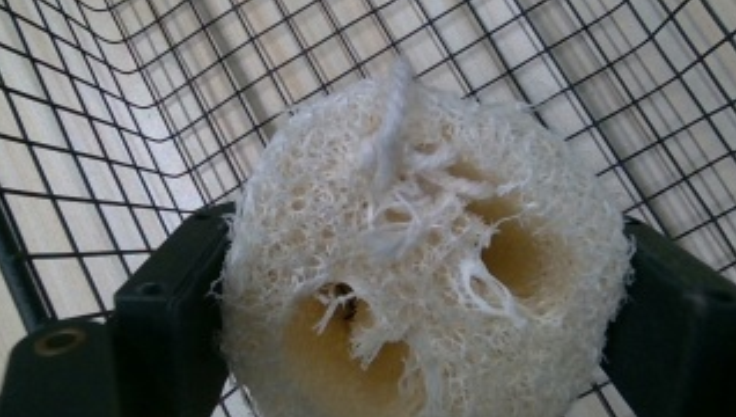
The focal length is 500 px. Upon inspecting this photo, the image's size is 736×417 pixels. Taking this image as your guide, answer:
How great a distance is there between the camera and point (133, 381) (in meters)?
0.063

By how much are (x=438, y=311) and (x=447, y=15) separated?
0.119m

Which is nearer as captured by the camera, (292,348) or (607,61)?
(292,348)

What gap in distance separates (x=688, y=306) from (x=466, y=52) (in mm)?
110

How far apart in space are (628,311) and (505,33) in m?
0.105

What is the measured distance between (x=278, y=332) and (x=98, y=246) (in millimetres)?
130

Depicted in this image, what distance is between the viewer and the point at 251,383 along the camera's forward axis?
6.7 cm

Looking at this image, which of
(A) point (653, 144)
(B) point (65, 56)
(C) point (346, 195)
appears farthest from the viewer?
(B) point (65, 56)

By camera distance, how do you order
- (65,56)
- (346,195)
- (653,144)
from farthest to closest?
(65,56) > (653,144) > (346,195)

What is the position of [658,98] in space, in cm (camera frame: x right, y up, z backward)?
(8.5, 3.2, -14.7)

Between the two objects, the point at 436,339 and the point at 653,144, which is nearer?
the point at 436,339

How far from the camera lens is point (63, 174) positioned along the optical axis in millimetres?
170

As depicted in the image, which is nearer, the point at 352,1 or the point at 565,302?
the point at 565,302

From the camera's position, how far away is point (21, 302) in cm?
7.9

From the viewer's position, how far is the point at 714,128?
0.454 ft

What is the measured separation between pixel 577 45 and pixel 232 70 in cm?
10.9

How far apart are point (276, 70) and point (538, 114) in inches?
3.26

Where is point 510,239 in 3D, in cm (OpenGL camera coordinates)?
(1.8, -0.4, -6.4)

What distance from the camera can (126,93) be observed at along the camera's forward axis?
16.9cm

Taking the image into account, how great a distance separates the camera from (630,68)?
5.86 inches

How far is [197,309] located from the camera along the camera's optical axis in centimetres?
6.6

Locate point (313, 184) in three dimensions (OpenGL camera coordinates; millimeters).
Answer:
(-7, 3, -60)

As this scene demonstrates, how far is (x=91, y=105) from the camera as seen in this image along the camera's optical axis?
0.170 metres
